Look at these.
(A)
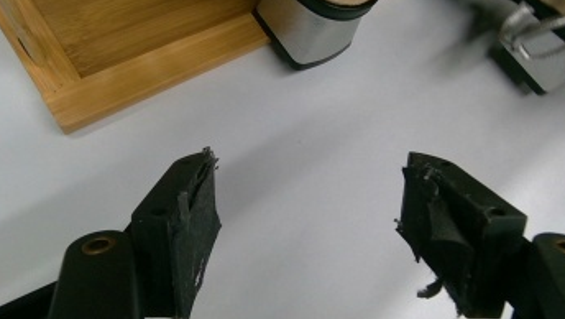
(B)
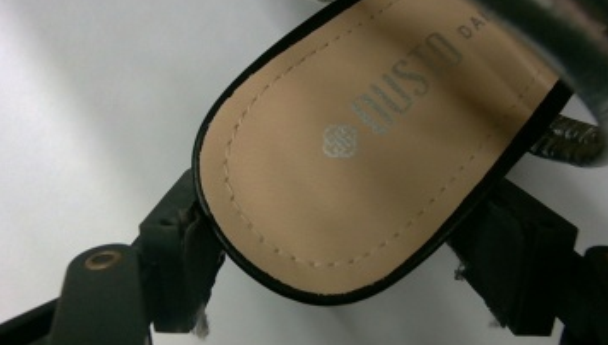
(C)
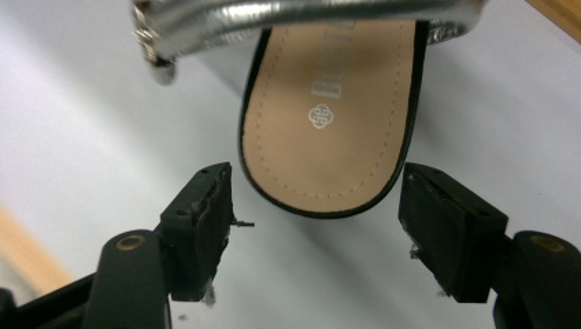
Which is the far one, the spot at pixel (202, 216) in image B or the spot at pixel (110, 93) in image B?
The spot at pixel (110, 93) in image B

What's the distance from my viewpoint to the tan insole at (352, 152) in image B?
2.9 in

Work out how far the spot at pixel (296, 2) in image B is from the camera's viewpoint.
5.6 in

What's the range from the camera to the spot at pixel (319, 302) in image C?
5.5 in

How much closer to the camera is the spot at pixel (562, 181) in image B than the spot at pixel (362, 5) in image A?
2.1 in

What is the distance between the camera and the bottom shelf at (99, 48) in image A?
7.6 in

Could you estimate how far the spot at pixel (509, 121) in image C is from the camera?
5.3 in

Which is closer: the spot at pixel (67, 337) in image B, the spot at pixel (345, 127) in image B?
The spot at pixel (67, 337) in image B

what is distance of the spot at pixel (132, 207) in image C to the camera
5.7 in

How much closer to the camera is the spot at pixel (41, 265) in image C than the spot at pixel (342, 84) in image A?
3.7 in

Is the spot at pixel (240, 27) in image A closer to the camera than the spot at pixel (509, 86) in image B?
No

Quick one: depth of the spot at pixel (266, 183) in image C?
4.0 in

